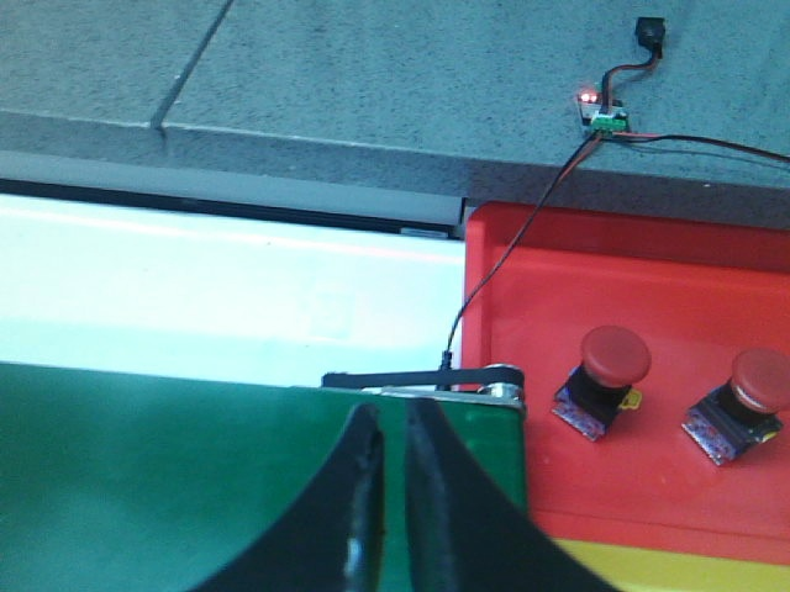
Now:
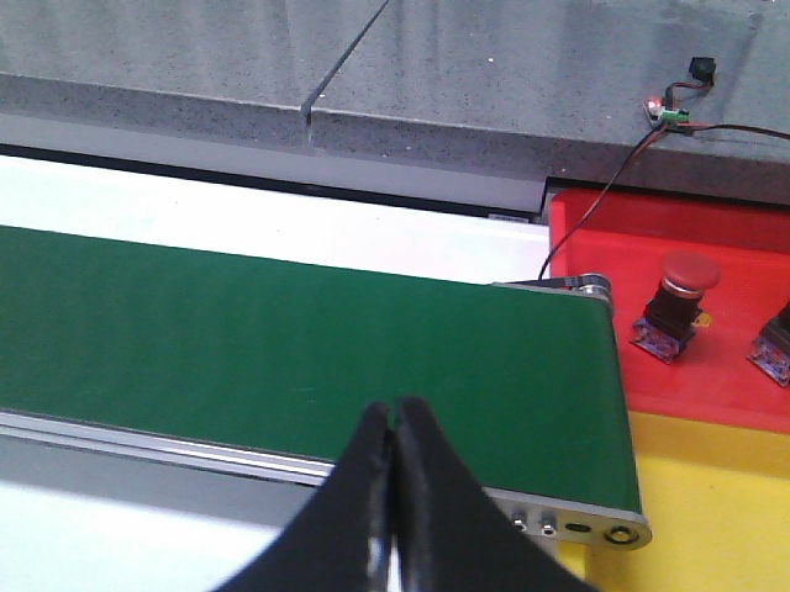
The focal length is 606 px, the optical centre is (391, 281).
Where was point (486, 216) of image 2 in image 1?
[399, 231]
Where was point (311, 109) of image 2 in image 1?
[163, 124]
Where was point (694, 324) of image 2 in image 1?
[621, 406]
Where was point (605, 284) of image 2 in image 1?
[518, 380]
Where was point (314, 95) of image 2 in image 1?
[167, 101]
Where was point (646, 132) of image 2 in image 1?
[576, 144]
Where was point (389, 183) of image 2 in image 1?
[278, 199]
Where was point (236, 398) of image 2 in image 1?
out of view
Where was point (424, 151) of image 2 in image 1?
[311, 171]
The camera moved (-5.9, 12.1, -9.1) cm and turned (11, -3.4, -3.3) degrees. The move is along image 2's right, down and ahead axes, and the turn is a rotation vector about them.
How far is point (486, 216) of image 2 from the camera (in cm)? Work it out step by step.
Same point in image 1: (399, 231)
Lens distortion: small
With the camera's turn undone = (399, 231) rotated by (-11, 3.4, 3.3) degrees = (435, 349)
Disparity in y = 349 - 216 = 133 px
Pixels from centre = 349 - 281 = 68 px
Depth = (focal length * move down - pixels from centre * move ahead) / disparity = (606 * 12.1 - 68 * (-9.1)) / 133 = (7332.6 - (-618.8)) / 133 = 7951.4 / 133 = 59.8 cm
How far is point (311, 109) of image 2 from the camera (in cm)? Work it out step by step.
Same point in image 1: (163, 124)
Lens distortion: small
With the camera's turn undone = (163, 124) rotated by (-11, 3.4, 3.3) degrees = (215, 234)
Disparity in y = 234 - 109 = 125 px
Pixels from centre = 234 - 281 = -47 px
Depth = (focal length * move down - pixels from centre * move ahead) / disparity = (606 * 12.1 - (-47) * (-9.1)) / 125 = (7332.6 - 427.7) / 125 = 6904.9 / 125 = 55.2 cm
